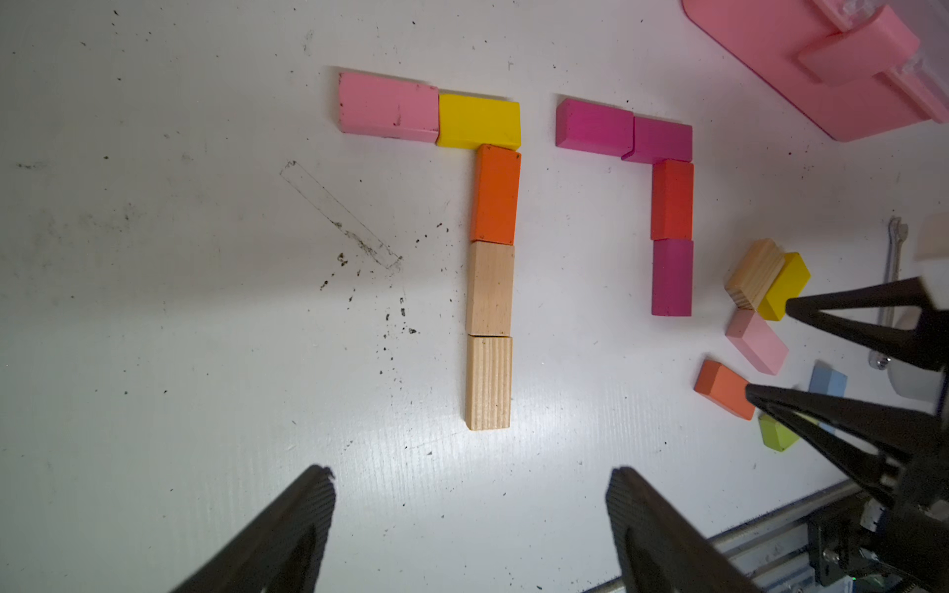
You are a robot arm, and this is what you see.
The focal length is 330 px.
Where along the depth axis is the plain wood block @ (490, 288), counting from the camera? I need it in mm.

About 225 millimetres.

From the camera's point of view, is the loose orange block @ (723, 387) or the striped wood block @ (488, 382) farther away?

The loose orange block is more distant.

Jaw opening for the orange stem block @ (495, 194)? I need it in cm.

Best guess: 3.1 centimetres.

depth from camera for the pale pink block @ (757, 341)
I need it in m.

The depth is 0.300 metres.

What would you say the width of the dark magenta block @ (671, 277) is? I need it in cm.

I'd say 3.1 centimetres.

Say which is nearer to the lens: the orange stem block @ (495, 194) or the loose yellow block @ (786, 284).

Should be the orange stem block.

